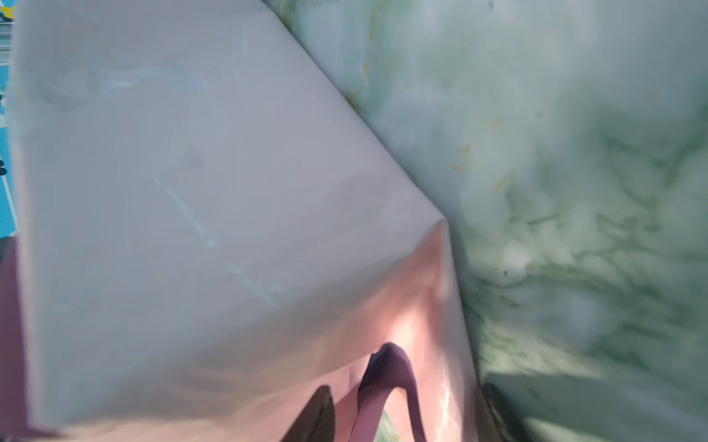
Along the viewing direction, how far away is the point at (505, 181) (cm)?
6.5 centimetres

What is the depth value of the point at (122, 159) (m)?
0.083 metres

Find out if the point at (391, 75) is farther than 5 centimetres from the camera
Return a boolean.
True

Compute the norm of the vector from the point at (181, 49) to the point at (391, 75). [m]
0.068 metres

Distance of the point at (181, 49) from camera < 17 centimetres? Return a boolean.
True

